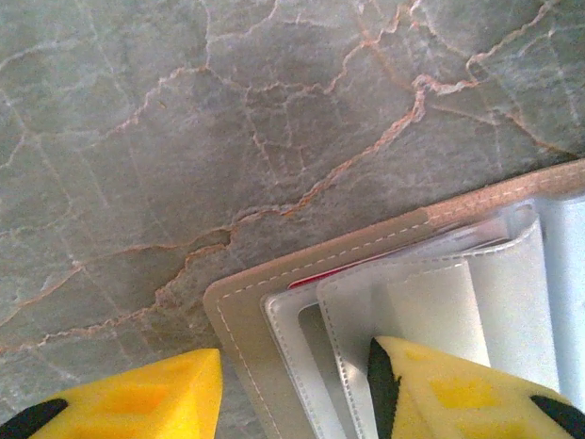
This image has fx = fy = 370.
distance from camera to the spot at (473, 186), in centimeters?
Answer:
Around 9.0 centimetres.
What's the z-distance of the spot at (450, 284) from the camera, in centimeters?
Answer:
Around 9.0 centimetres.
Depth to the spot at (574, 223), please. I need it in centimeters.
Answer:
Around 8.8 centimetres.
Now find how far the spot at (450, 284) is from the spot at (126, 201). I need it in centimeters.
Answer:
Around 7.9 centimetres.
Compute the depth of the spot at (126, 201) in camera coordinates. I need it in centimeters.
Answer:
Around 8.4 centimetres.
From this vantage point, how far off is the spot at (477, 60), in centimeters?
Answer:
Around 8.0 centimetres.
What depth does the camera see the spot at (240, 78) at, in centimeters?
Answer:
Around 7.7 centimetres.
